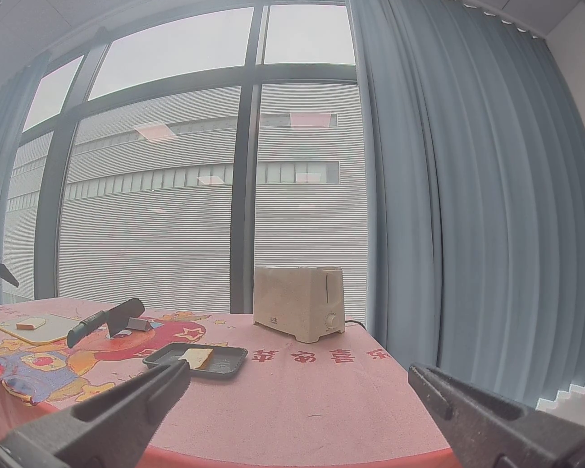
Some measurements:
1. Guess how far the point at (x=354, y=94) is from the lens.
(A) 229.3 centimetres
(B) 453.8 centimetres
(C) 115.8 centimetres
(C)
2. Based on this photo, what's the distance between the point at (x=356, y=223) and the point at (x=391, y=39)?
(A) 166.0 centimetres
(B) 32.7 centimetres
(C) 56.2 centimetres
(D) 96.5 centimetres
(D)
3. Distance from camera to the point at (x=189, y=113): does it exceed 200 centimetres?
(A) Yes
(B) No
(B)
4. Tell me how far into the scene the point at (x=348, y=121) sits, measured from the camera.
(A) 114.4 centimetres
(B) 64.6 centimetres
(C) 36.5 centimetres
(A)
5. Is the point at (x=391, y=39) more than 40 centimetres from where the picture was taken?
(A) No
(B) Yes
(B)
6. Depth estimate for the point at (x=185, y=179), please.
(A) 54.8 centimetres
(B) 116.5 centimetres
(B)
